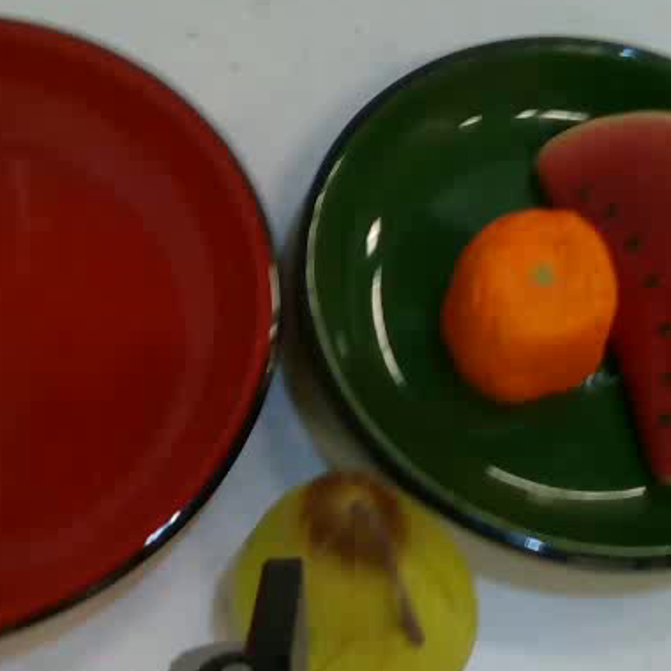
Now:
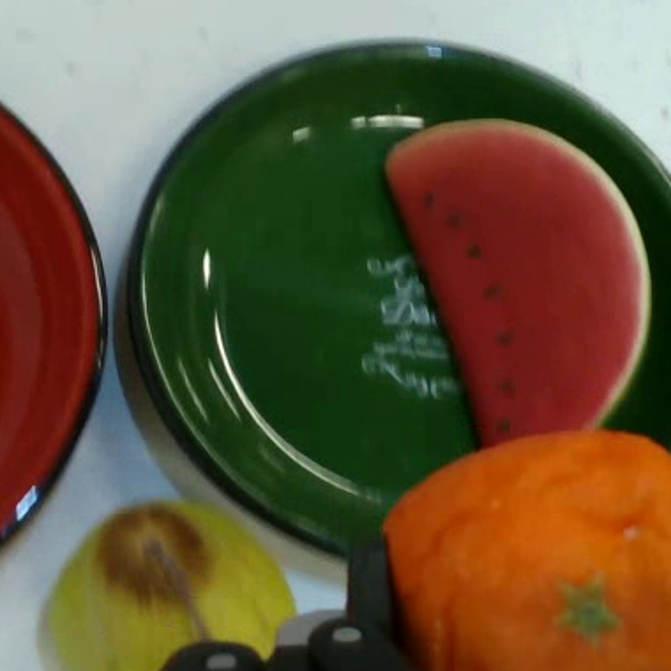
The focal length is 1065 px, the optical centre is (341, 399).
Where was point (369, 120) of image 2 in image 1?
[523, 114]
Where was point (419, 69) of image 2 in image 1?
[574, 65]
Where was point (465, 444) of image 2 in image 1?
[622, 433]
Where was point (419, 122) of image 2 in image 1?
[574, 115]
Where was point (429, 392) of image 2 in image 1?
[584, 382]
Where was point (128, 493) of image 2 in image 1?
[294, 473]
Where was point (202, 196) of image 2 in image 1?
[363, 187]
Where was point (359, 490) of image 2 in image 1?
[519, 475]
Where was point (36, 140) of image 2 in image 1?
[211, 130]
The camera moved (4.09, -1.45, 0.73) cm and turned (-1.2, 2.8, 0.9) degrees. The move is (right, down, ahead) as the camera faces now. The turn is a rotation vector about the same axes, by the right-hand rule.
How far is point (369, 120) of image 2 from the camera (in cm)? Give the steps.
Same point in image 1: (523, 114)
Lens distortion: small
Without the rotation = (523, 114) rotated by (1.2, -2.8, -0.9) degrees = (466, 90)
Parallax in x = 466 − 369 = 97 px
Pixels from centre = 466 − 341 = 125 px
Depth = (focal length × move right − pixels from centre × move ahead) ÷ parallax = (1065 × 4.09 − 125 × 0.73) ÷ 97 = (4355.85 − 91.25) ÷ 97 = 4264.6 ÷ 97 = 44.0 cm
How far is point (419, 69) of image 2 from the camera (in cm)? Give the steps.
Same point in image 1: (574, 65)
Lens distortion: small
Without the rotation = (574, 65) rotated by (1.2, -2.8, -0.9) degrees = (516, 40)
Parallax in x = 516 − 419 = 97 px
Pixels from centre = 516 − 341 = 175 px
Depth = (focal length × move right − pixels from centre × move ahead) ÷ parallax = (1065 × 4.09 − 175 × 0.73) ÷ 97 = (4355.85 − 127.75) ÷ 97 = 4228.1 ÷ 97 = 43.6 cm
